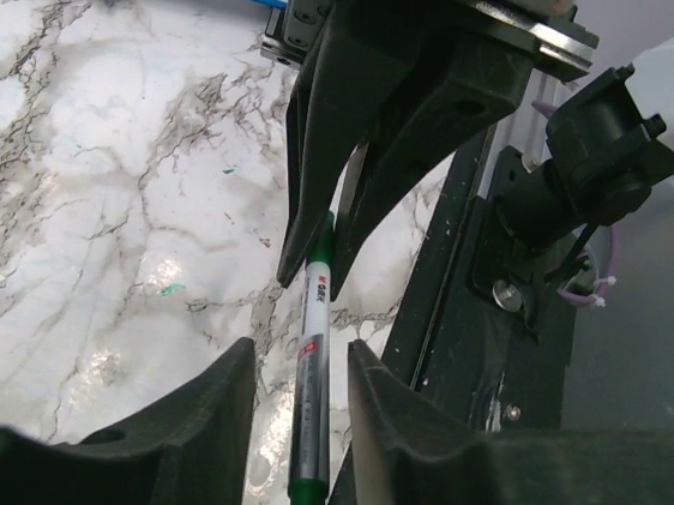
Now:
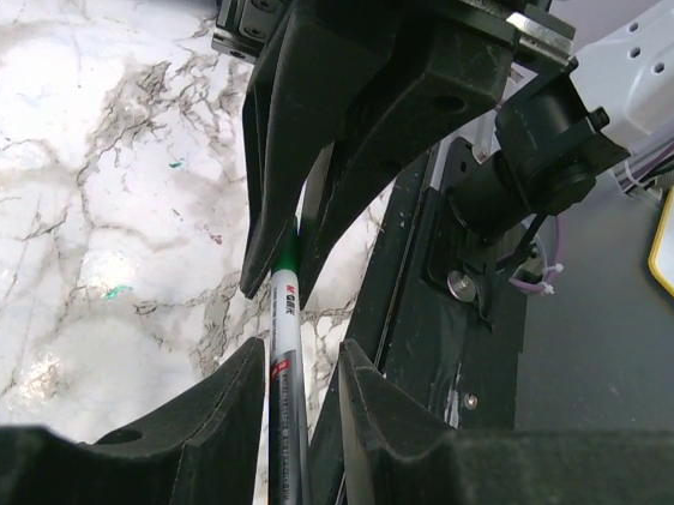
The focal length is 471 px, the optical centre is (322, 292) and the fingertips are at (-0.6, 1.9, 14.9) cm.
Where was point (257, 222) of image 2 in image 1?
[295, 216]
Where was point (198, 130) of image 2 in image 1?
[251, 138]
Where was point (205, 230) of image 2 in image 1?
[255, 234]
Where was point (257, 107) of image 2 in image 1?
[298, 111]
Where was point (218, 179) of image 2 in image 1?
[269, 185]
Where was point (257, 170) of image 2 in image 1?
[296, 168]
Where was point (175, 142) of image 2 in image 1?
[229, 149]
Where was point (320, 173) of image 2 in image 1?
[355, 171]
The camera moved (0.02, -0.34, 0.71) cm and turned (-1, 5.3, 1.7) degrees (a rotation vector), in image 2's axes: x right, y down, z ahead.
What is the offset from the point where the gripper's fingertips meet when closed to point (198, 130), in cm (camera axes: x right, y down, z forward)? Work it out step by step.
Match in image 1: (251, 138)
Lens distortion: small
Corrected for the turn = (251, 138) rotated by (1, -5.3, -1.7) degrees = (200, 129)
Disparity in x = 200 − 198 = 2 px, too small to triangulate
Depth ≈ 34.4 cm
Right of the camera = (x − centre x) × depth / focal length = (198 − 322) × 34.4 / 471 = -9.1 cm
Down from the camera = (y − centre y) × depth / focal length = (130 − 292) × 34.4 / 471 = -11.8 cm
From the fingertips = (right, down, depth) − fingertips = (-9.1, -11.8, 34.4) − (-0.6, 1.9, 14.9) = (-8.5, -13.7, 19.5) cm
Between the fingers? no
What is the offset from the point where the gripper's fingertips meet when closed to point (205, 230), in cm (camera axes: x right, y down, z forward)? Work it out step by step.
Match in image 1: (255, 234)
Lens distortion: small
Corrected for the turn = (255, 234) rotated by (1, -5.3, -1.7) degrees = (208, 227)
Disparity in x = 208 − 205 = 3 px, too small to triangulate
Depth ≈ 31.2 cm
Right of the camera = (x − centre x) × depth / focal length = (205 − 322) × 31.2 / 471 = -7.8 cm
Down from the camera = (y − centre y) × depth / focal length = (230 − 292) × 31.2 / 471 = -4.1 cm
From the fingertips = (right, down, depth) − fingertips = (-7.8, -4.1, 31.2) − (-0.6, 1.9, 14.9) = (-7.2, -6.0, 16.3) cm
Between the fingers? no
